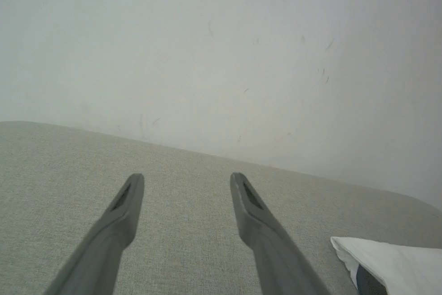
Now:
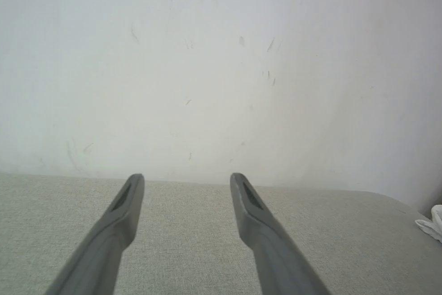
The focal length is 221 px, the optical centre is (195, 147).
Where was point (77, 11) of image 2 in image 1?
[167, 6]
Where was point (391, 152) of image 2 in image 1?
[437, 162]
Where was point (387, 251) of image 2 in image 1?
[410, 238]
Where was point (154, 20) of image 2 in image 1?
[228, 17]
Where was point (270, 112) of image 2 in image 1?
[319, 107]
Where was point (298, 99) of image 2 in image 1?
[348, 98]
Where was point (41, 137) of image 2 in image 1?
[122, 107]
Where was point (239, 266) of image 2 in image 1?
[282, 221]
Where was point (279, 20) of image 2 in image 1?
[340, 23]
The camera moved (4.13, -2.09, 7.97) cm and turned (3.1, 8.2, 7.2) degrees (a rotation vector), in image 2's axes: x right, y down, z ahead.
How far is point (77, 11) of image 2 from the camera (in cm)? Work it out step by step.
Same point in image 1: (167, 6)
Lens distortion: too large to triangulate
Estimated depth ≈ 34.8 cm
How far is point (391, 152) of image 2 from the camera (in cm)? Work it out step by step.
Same point in image 1: (437, 162)
Lens distortion: too large to triangulate
Estimated depth ≈ 68.1 cm
